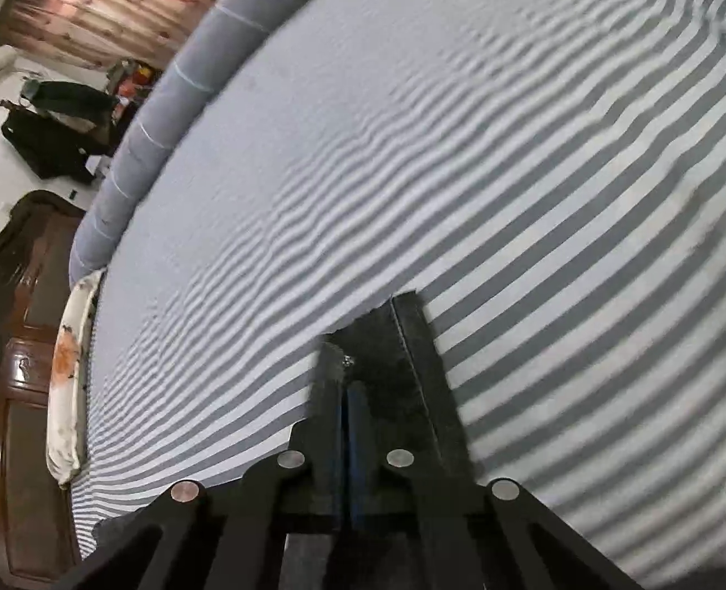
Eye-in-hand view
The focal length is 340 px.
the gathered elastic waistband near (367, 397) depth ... Can't see any gathered elastic waistband.
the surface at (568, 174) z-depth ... 132 millimetres.
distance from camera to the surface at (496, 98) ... 168 millimetres.
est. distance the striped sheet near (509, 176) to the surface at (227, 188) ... 314 millimetres.
